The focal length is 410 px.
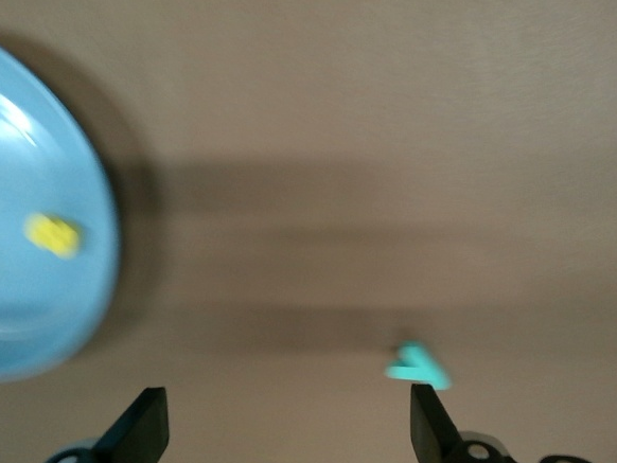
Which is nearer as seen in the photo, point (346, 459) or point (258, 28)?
point (258, 28)

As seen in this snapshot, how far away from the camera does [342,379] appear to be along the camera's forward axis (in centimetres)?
25.4

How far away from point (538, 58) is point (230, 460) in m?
0.304

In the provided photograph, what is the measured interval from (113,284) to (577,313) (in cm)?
27.3

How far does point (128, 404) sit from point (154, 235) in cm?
12.3

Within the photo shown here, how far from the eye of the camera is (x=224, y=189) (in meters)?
0.228

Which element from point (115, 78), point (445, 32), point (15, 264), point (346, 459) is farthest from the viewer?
point (346, 459)

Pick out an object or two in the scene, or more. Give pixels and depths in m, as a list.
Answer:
- blue plate [18, 318]: 0.256 m

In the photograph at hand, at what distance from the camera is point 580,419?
0.810ft

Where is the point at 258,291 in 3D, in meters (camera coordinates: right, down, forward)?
(-0.030, 0.036, 0.243)

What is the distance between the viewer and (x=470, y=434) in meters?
0.256

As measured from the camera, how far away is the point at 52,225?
232mm

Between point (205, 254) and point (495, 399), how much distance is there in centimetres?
19.8

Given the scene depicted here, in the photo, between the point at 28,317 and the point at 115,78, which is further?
the point at 28,317

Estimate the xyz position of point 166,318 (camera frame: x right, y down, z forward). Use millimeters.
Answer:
(-87, 54, 253)

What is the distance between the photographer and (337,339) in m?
0.247

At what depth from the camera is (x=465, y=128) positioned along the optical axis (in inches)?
8.18

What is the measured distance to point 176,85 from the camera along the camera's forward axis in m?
0.215
